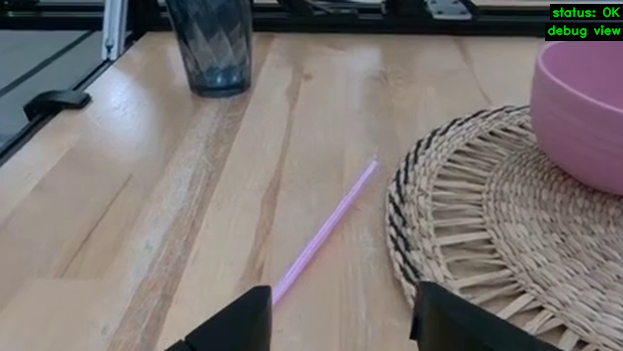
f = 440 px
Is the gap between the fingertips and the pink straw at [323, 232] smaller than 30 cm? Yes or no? yes
